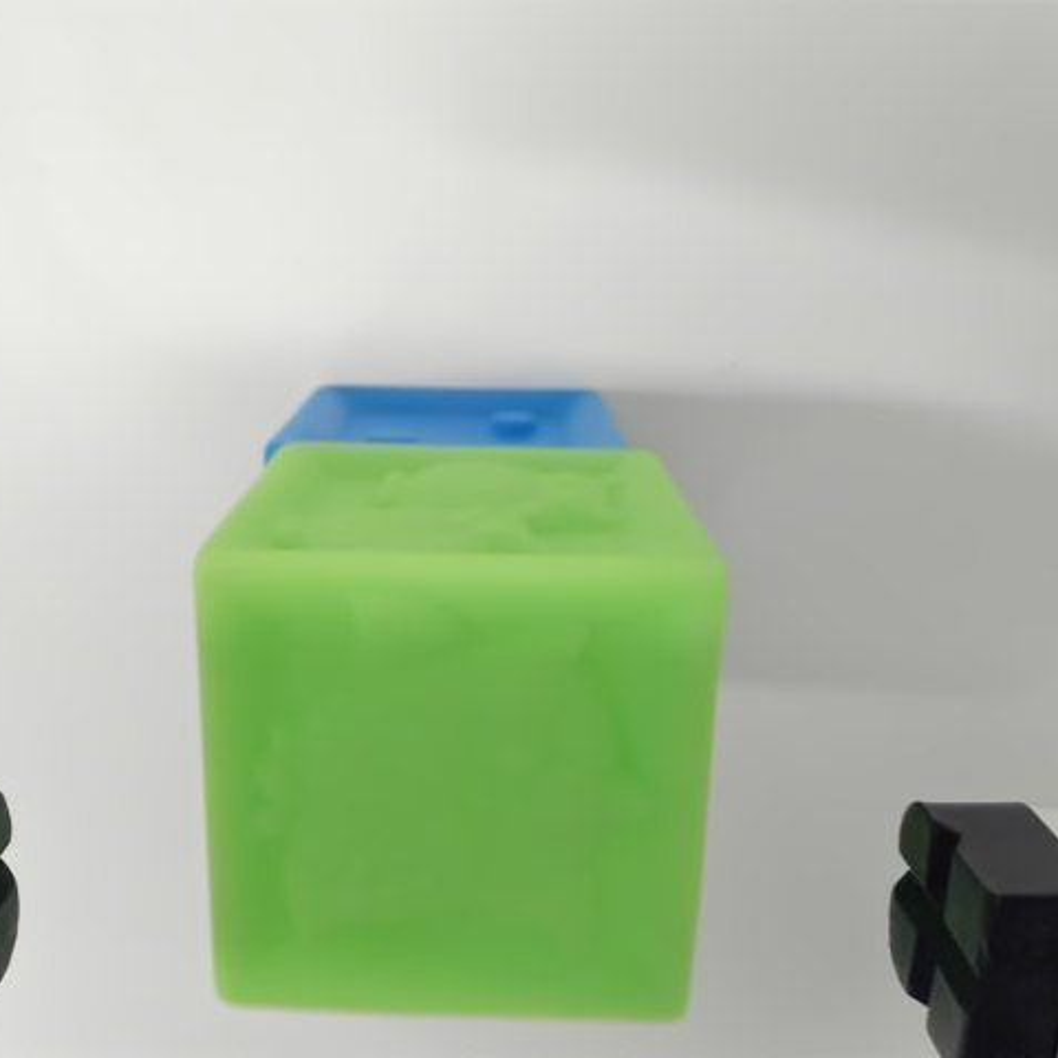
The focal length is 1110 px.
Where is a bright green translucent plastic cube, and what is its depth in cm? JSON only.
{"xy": [463, 640], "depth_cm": 11.1}
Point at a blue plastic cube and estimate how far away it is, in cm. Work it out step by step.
Location: (340, 413)
Edges: (288, 423), (610, 411)
Span in the image = sqrt((610 - 288)^2 + (423 - 411)^2) = 322 px
Real span ≈ 5.7 cm
Depth = focal length * real span / span in the image = 1110 * 5.7 / 322 = 19.6 cm
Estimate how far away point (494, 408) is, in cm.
19.8
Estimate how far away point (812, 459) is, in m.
0.22
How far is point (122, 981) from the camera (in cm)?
25.2
